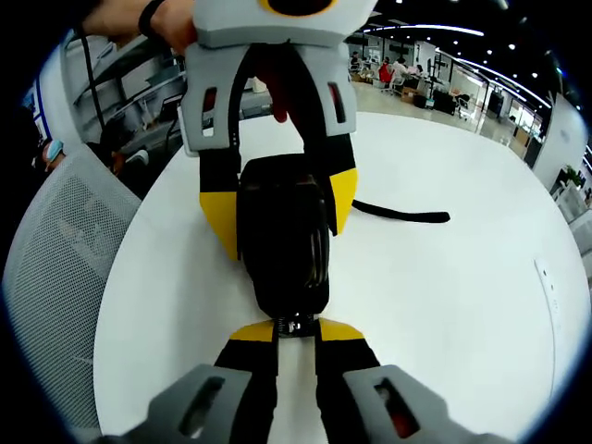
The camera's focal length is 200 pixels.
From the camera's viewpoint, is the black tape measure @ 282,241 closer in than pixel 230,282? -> yes
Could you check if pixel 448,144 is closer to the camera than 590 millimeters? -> yes
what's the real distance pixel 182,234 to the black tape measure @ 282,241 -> 151 millimeters
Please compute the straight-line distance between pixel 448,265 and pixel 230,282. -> 196 millimeters
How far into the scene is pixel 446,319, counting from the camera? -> 112 millimeters
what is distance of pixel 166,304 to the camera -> 134 millimeters
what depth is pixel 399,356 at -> 103 millimeters
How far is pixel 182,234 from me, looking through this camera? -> 185 millimeters
